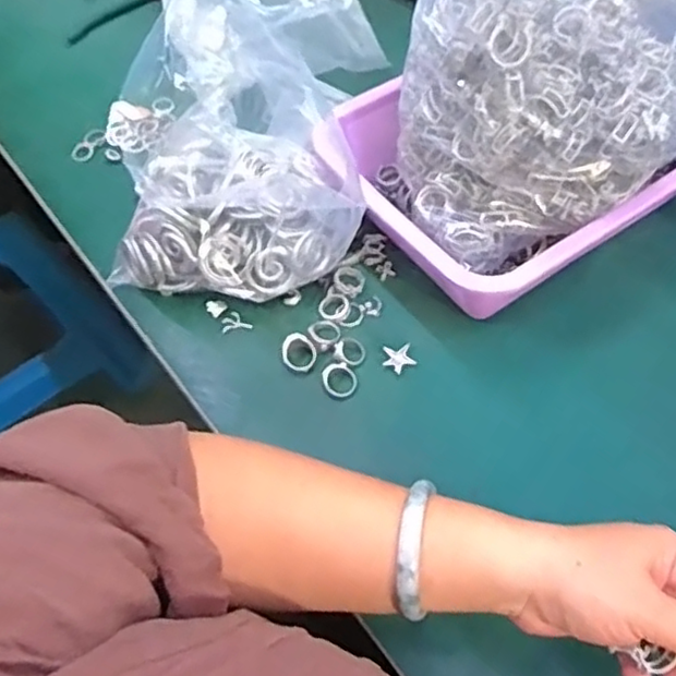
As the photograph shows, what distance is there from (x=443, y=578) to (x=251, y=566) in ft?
0.30

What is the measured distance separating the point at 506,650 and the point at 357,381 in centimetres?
20.5

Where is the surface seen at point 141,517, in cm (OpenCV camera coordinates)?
(-7.7, 7.1, 27.7)

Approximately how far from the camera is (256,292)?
529 mm

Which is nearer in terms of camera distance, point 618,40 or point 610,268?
point 618,40

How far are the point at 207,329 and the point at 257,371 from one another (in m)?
0.06

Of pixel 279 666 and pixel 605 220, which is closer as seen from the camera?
pixel 279 666

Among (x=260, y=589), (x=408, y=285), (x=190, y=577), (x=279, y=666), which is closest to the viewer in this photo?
(x=279, y=666)

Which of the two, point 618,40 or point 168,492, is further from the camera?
point 618,40

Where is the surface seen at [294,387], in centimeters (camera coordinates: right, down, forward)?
(-3.1, 3.6, 50.4)

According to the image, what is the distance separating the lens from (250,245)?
53.0 cm

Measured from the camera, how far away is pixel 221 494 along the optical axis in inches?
12.84

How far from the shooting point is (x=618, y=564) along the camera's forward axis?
30.2cm

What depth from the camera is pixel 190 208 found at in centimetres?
53.3

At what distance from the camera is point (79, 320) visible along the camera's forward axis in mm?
1202

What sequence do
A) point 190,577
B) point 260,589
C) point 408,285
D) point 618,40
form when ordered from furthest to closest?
point 408,285, point 618,40, point 260,589, point 190,577

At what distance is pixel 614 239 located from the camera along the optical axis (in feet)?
1.86

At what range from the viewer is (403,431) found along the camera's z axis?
48.6cm

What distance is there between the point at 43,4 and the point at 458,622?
0.77 m

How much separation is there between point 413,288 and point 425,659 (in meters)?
0.27

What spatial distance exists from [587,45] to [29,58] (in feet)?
1.90

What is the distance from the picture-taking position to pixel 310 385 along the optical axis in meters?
0.50

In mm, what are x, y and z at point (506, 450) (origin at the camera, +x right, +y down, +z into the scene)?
(120, 80, 477)
